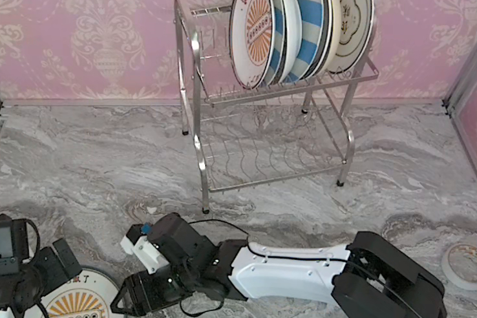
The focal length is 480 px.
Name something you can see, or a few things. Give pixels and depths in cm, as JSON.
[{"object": "green red rimmed white plate", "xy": [337, 19], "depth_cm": 77.3}, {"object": "tape roll", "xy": [466, 265], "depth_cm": 95.2}]
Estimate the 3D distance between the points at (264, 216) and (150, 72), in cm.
46.1
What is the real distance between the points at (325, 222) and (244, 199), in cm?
17.7
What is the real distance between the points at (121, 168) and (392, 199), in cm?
60.7
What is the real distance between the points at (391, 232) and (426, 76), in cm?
44.5
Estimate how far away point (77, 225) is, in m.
1.014
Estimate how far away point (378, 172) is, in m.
1.101
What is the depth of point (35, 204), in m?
1.046
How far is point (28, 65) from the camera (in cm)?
119.2
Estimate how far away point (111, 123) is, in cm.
120.0
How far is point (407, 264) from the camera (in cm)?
54.4
